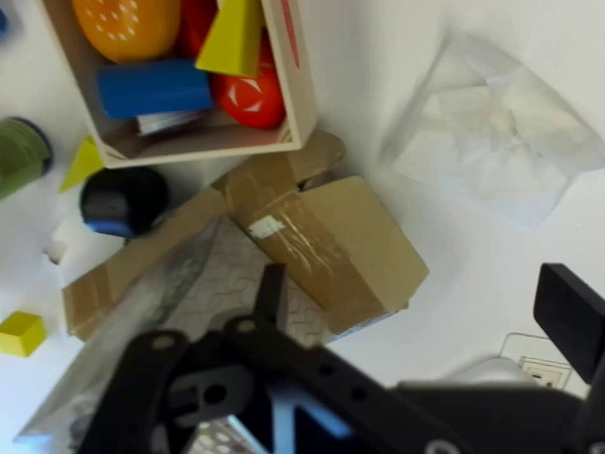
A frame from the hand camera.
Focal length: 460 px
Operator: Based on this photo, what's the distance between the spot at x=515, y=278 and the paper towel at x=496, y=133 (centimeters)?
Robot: 11.9 cm
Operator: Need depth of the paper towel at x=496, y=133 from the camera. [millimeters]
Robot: 298 mm
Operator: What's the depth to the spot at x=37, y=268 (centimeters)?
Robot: 43.7 cm
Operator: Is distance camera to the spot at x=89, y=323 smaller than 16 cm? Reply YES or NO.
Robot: NO
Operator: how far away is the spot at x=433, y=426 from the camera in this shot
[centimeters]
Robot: 7.2 cm
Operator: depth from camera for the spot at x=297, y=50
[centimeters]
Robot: 27.5 cm
